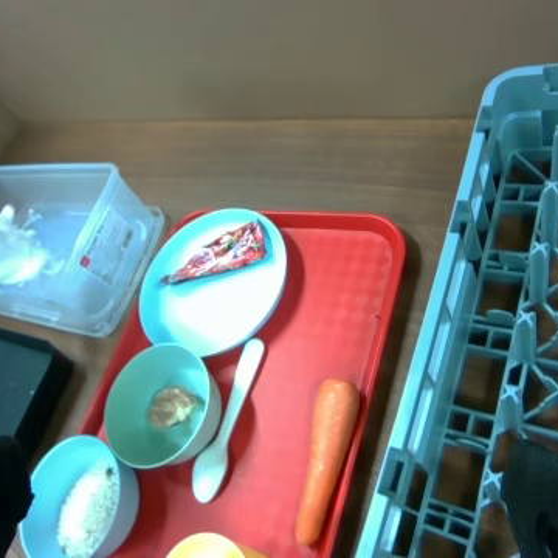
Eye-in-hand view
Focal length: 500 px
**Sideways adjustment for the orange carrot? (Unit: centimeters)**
right by 5.7cm

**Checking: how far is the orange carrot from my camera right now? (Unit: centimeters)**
40.8cm

